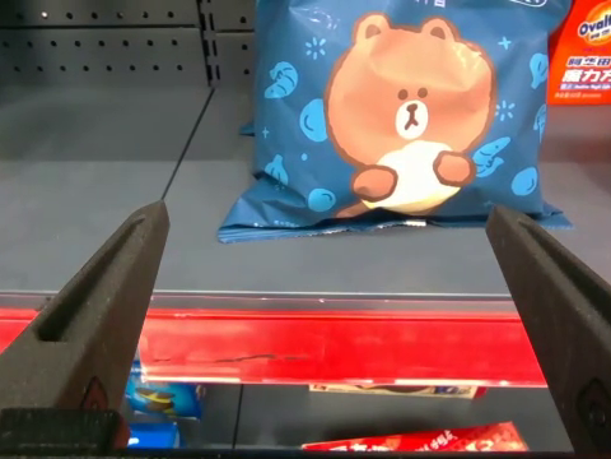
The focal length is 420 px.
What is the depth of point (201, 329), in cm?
21.7
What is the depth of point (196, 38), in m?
0.432
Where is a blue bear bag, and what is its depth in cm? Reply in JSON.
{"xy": [406, 115], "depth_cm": 20.9}
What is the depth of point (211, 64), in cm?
44.7
